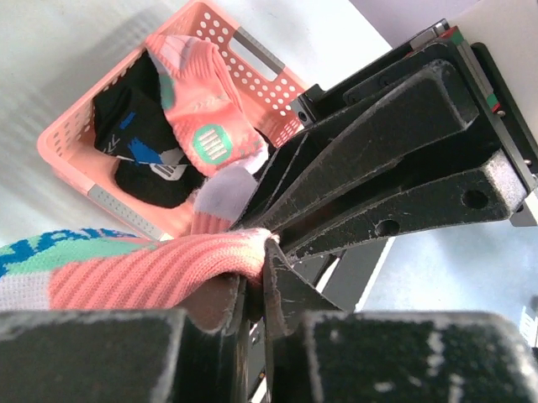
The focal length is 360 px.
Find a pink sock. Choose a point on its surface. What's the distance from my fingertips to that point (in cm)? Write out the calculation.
Where the fingertips would meet: pixel (256, 246), depth ≈ 14.9 cm
Pink sock: pixel (219, 138), depth ≈ 43.4 cm
Ahead = object depth - fingertip depth = 43.4 - 14.9 = 28.5 cm
Right of the fingertips ≈ -4.7 cm
Down from the fingertips ≈ -9.5 cm
Straight-line distance = sqrt(ahead^2 + right^2 + down^2) = sqrt(28.5^2 + (-4.7)^2 + (-9.5)^2) = 30.4 cm
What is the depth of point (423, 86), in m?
0.107
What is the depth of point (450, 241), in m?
0.674
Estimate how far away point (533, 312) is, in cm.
72.7
